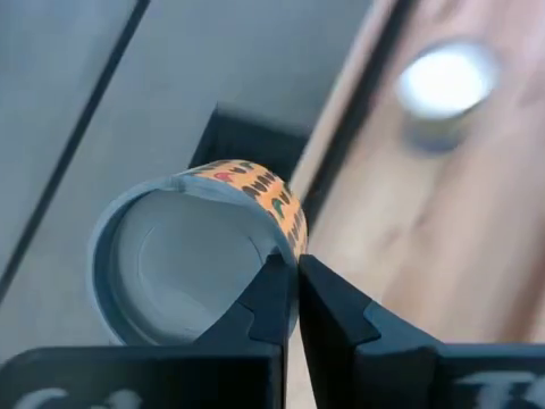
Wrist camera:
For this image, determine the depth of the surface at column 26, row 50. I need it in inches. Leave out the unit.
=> 76.1
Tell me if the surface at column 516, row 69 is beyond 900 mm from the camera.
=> No.
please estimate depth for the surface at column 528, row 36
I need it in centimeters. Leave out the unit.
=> 38.8
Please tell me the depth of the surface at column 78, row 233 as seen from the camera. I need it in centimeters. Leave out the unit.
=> 159.2
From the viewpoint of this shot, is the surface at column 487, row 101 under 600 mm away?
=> Yes.
